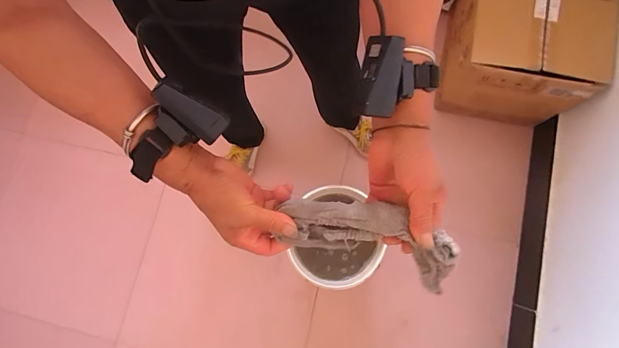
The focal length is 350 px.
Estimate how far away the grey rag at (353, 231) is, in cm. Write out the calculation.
Edge pixels: (279, 206), (455, 265)
Real span ~ 19.4 cm
Apparent span = sqrt((455 - 279)**2 + (265 - 206)**2) = 186 px
Depth = focal length * real span / apparent span = 350 * 19.4 / 186 = 36.5 cm
